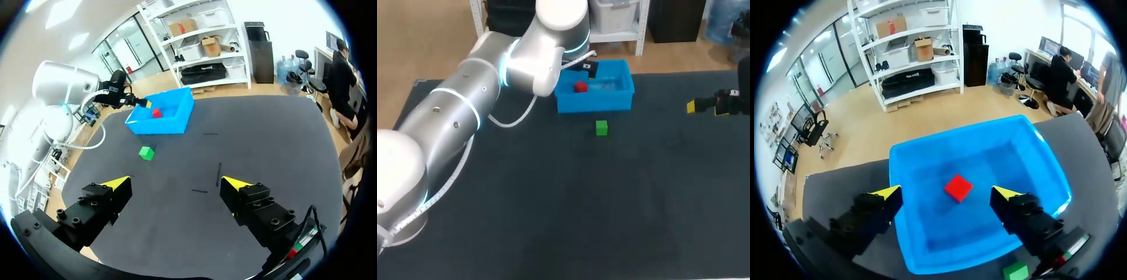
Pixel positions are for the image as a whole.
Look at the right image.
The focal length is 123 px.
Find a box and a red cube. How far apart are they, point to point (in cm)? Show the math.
Box: pixel (929, 153), depth ≈ 17.8 cm
Red cube: pixel (958, 188), depth ≈ 15.8 cm
Offset in the image plane ≈ 6.1 cm
Depth offset = 17.8 − 15.8 = 2.0 cm
Straight-line distance = √(offset in the image plane² + depth offset²) = √(6.1² + 2.0²) = 6.4 cm
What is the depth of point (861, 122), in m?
1.435
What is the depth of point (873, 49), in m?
1.083
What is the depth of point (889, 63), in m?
1.016
